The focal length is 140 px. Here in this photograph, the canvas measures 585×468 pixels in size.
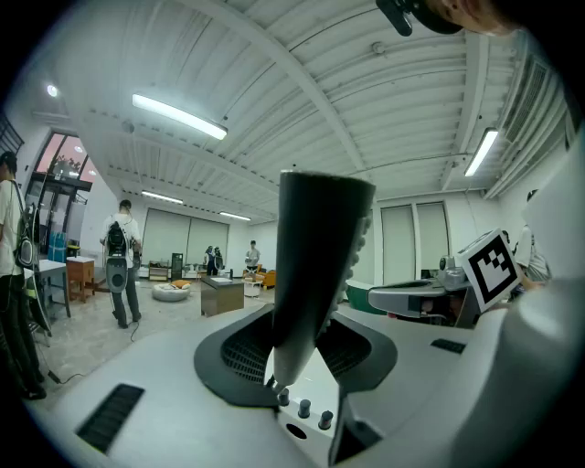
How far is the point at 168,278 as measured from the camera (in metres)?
4.010

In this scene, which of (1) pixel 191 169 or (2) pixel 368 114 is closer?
(2) pixel 368 114

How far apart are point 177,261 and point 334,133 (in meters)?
5.682

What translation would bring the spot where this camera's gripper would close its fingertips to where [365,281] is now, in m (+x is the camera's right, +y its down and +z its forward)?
(1.929, 1.199, 3.279)

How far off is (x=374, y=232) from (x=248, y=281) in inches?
144.73

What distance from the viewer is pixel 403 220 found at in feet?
9.903

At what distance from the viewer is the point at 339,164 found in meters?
2.353

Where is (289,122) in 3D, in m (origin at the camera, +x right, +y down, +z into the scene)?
(-0.052, -1.501, 1.525)

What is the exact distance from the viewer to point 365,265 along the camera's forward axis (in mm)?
3457

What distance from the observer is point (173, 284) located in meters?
2.753

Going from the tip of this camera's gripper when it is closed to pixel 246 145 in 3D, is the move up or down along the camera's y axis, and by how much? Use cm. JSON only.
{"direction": "up", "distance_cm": 152.1}

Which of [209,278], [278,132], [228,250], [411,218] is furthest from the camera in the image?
[228,250]

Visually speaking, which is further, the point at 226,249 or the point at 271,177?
the point at 226,249

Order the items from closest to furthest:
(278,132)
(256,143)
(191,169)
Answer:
(278,132) < (256,143) < (191,169)

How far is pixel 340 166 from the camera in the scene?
243.8 cm

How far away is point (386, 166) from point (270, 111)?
2016mm

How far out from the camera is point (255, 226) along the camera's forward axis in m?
6.544

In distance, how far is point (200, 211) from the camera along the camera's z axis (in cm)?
514.6

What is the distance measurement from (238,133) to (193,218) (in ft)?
15.616

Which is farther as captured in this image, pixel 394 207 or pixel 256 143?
pixel 394 207

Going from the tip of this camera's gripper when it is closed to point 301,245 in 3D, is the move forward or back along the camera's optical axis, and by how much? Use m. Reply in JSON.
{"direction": "back", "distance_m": 0.054}

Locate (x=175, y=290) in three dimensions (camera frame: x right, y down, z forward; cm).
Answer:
(-274.7, 127.2, 252.2)

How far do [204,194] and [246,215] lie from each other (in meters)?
1.934

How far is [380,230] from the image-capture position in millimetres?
3256

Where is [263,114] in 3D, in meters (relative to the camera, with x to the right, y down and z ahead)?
(-0.373, -1.534, 1.405)

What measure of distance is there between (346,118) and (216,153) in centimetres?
216.3

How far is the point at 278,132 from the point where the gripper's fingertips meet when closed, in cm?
221.4
